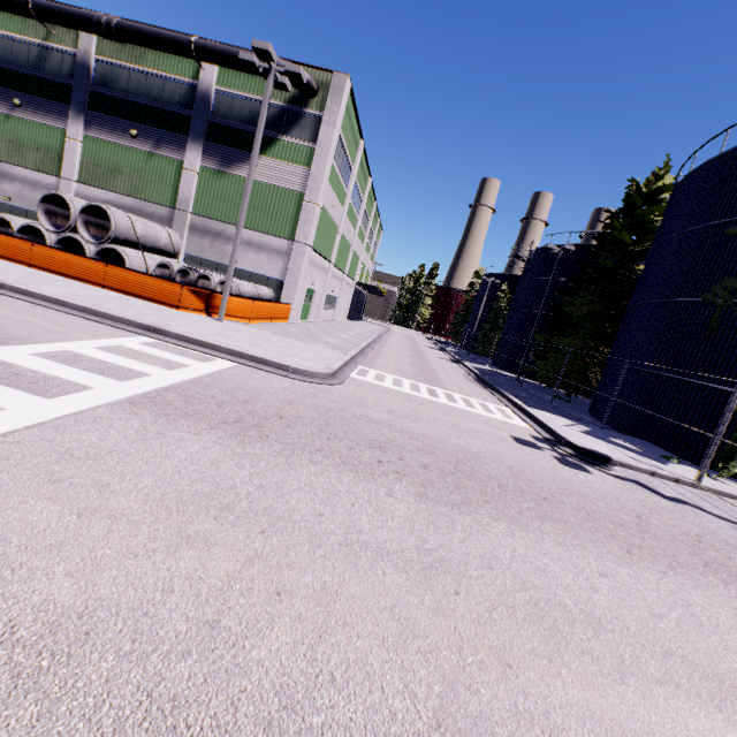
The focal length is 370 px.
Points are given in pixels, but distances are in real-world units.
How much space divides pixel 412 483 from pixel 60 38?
114 ft

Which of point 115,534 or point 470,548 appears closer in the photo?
point 115,534

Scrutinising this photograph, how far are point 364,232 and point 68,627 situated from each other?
45.9 meters

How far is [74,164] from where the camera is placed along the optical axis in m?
23.9

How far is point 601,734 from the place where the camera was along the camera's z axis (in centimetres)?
263

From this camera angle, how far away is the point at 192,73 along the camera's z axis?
22.7 meters

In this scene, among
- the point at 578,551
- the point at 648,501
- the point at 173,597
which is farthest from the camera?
the point at 648,501

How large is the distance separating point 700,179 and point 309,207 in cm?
1950

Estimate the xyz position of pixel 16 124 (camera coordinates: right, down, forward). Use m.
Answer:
(-22.97, -15.90, 24.06)

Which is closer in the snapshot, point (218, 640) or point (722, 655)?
point (218, 640)

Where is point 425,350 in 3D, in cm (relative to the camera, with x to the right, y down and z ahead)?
(543, -170, 3512)

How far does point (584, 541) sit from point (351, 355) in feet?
38.5

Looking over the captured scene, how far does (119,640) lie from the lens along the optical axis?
237cm

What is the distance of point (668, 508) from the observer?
320 inches

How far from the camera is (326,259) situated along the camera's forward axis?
29.2 m

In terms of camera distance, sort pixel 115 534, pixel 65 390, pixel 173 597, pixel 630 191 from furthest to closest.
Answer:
pixel 630 191, pixel 65 390, pixel 115 534, pixel 173 597

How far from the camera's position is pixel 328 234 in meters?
28.3

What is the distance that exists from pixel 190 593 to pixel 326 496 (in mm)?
2075

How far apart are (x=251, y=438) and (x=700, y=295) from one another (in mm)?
17608

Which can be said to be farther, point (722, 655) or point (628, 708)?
point (722, 655)

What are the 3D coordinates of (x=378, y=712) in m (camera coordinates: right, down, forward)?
(0.06, 2.21, 2.37)

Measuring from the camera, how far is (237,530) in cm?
368

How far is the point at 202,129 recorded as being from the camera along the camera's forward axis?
901 inches
